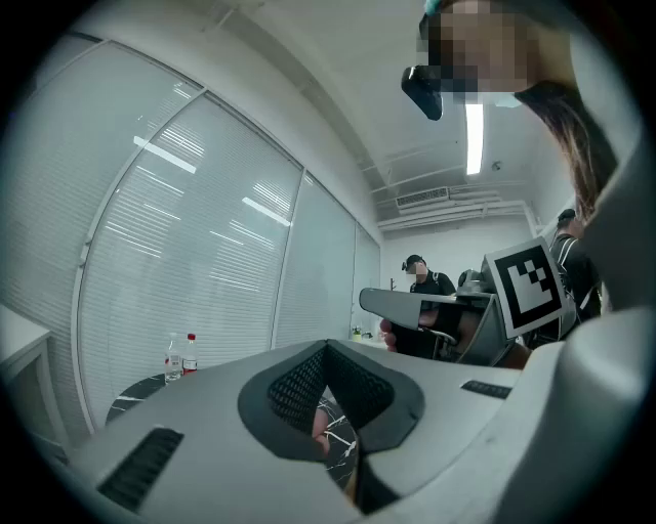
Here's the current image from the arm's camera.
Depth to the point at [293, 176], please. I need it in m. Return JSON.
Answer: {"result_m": 1.236}
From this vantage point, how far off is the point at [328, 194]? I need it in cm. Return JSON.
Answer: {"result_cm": 163.2}
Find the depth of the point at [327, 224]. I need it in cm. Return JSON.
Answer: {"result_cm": 156.1}
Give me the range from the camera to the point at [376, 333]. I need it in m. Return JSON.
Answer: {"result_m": 1.654}
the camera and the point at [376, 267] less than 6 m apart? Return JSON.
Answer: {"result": true}
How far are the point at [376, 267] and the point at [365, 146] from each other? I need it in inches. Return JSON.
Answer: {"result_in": 76.9}
